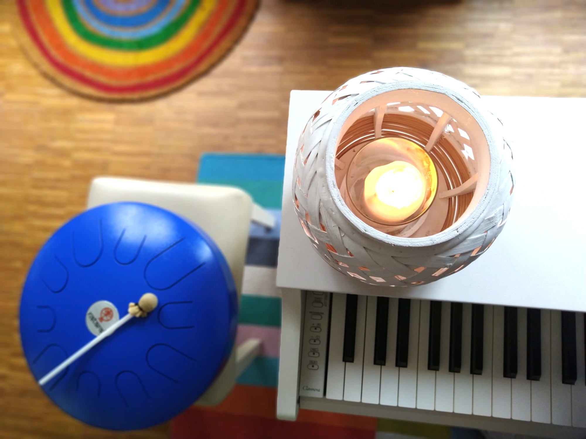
Prompt: Determine whether the piano white key at pixel (545, 378) is narrower than 0.05m.
Response: yep

Prompt: Tell me the distance between the camera and the piano white key at pixel (545, 378). (Unit: m) No need to be exact.
Response: 0.75

Prompt: What would a ruler say the piano white key at pixel (545, 378) is, lengthwise (m)? No need to be exact.
Response: 0.15

Prompt: Estimate the actual length of the piano black key at pixel (533, 344). (Unit: m) No need to be exact.
Response: 0.09

